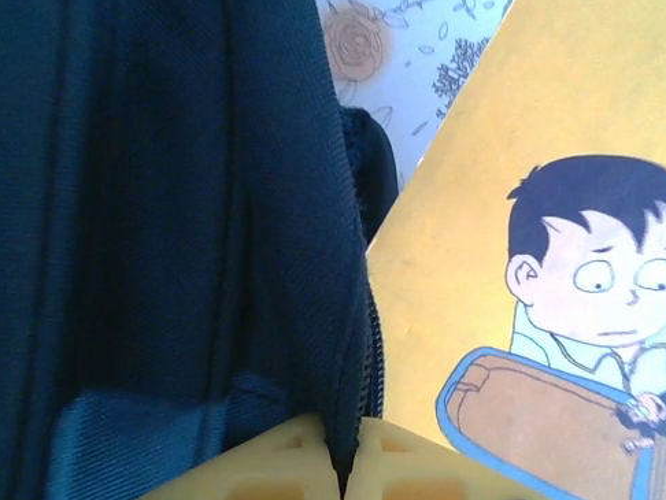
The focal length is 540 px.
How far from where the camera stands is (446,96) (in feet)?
0.74

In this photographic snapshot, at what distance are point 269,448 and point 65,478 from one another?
2.53 inches

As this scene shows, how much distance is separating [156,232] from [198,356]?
31 mm

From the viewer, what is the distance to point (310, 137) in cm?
10.0

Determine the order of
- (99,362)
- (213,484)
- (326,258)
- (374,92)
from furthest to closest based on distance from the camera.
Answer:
(374,92) → (99,362) → (326,258) → (213,484)

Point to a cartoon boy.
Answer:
[573,263]

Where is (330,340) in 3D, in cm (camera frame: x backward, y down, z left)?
(-9.1, 1.5, 0.0)

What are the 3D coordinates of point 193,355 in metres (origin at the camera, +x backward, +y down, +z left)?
(-0.125, 0.025, 0.033)

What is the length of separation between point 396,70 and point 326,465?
0.572 ft

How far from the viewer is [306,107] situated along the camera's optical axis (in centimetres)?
10.0

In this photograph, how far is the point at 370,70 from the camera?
0.21 meters

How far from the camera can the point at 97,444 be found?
0.12 m

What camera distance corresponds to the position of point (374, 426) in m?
0.09

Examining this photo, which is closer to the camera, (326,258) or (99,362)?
(326,258)

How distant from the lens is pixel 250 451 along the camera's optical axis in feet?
0.25

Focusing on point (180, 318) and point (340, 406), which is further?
point (180, 318)

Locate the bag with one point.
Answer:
[93,195]

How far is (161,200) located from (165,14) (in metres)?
0.04

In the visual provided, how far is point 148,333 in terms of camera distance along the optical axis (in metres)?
0.13
